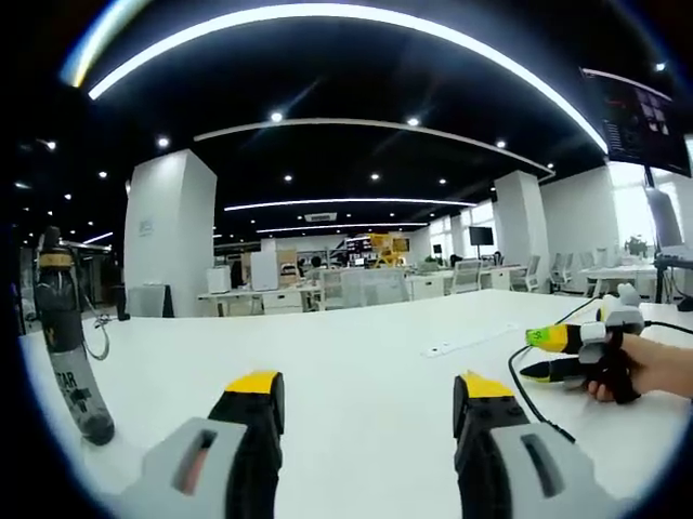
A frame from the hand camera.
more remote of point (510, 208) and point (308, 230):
Point (308, 230)
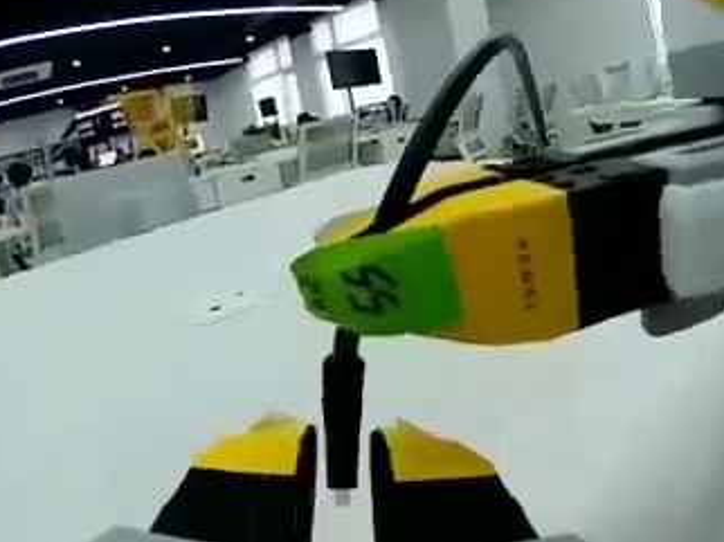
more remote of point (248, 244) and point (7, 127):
Point (7, 127)
